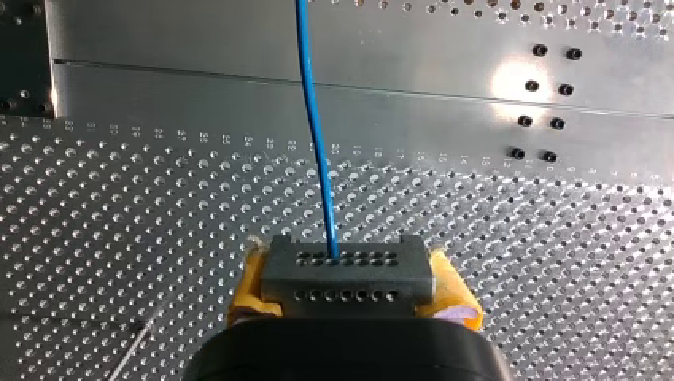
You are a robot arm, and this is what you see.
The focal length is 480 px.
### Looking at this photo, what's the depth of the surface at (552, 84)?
Roughly 42.1 cm.

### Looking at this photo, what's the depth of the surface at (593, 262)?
Roughly 47.6 cm.

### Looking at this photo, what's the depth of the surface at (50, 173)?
Roughly 44.4 cm.

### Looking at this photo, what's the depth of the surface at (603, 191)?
Roughly 45.3 cm.

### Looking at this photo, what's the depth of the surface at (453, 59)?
Roughly 41.4 cm.

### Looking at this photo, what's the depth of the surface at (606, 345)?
Roughly 50.7 cm.

